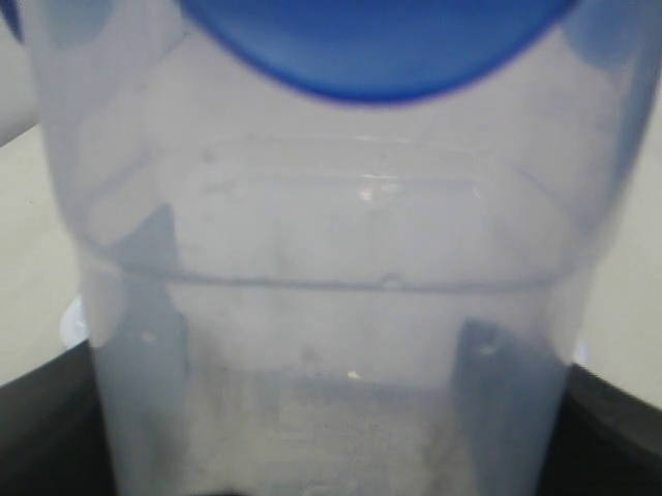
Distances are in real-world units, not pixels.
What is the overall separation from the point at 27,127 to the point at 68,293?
12.21 inches

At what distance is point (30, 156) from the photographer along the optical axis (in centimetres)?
47.0

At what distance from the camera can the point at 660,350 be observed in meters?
0.241

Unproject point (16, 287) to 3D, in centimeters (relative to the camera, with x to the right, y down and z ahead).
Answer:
(-19.1, 3.8, 31.4)

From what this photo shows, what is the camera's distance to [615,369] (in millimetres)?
234

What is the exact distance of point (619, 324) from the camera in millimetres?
255

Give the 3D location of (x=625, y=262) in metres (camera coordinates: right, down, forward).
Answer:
(0.169, 0.022, 0.293)

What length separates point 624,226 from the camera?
0.322m

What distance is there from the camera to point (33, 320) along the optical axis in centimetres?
28.9

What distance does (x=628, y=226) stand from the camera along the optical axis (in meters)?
0.322

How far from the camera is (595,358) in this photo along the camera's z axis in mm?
239

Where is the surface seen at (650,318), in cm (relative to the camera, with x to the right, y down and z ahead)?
(16.0, 4.7, 25.7)

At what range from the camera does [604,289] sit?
0.277 meters
